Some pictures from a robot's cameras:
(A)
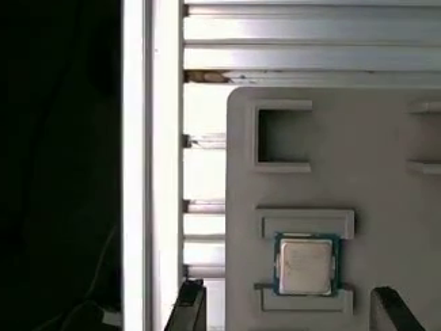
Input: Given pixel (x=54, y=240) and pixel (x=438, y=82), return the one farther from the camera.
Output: Pixel (x=54, y=240), it's more distant.
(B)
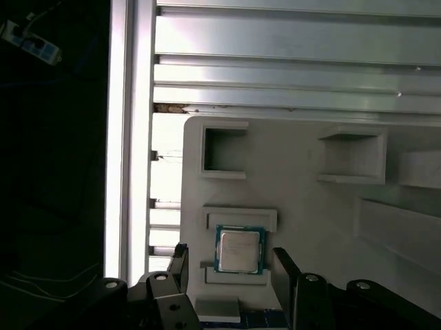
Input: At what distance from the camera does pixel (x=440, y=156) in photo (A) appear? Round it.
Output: Roughly 31 cm.
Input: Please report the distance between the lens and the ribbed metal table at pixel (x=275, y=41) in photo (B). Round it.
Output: Maybe 22 cm.
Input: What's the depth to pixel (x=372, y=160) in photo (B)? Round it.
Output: About 19 cm from the camera.
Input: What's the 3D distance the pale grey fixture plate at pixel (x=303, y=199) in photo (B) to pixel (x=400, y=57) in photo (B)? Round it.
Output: Close to 14 cm.
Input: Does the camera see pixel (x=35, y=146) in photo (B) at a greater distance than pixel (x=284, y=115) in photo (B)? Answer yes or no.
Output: yes
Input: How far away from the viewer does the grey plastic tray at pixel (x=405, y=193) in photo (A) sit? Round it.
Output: I'd estimate 32 cm.
